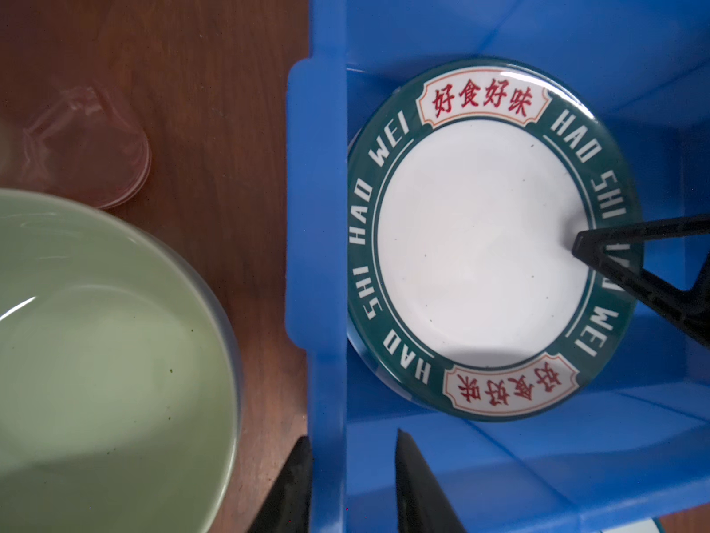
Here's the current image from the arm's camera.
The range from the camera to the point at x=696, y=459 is 155 mm.
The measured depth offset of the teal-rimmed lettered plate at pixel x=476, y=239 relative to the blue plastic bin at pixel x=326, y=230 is 96 mm.
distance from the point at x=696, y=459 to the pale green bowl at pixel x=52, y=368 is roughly 344 mm
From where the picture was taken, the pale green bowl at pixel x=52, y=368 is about 157 mm away.
